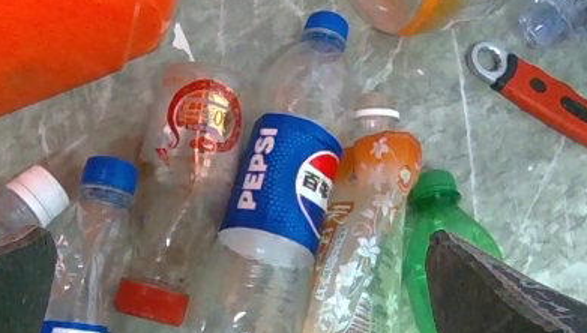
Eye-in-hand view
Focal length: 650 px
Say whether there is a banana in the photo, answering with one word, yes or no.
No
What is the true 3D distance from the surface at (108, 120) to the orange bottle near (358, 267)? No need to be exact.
That's roughly 183 mm.
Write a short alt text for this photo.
Several plastic bottles lie close together on a grey, marbled surface, with a red-handled tool nearby.
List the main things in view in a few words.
Plastic bottles, a red-and-black-handled tool, dark gripper tips
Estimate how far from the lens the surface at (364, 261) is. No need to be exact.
That's 361 mm.
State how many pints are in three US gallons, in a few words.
24 pints
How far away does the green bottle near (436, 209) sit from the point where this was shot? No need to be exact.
419 mm from the camera.
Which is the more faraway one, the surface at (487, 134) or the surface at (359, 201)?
The more distant is the surface at (487, 134).
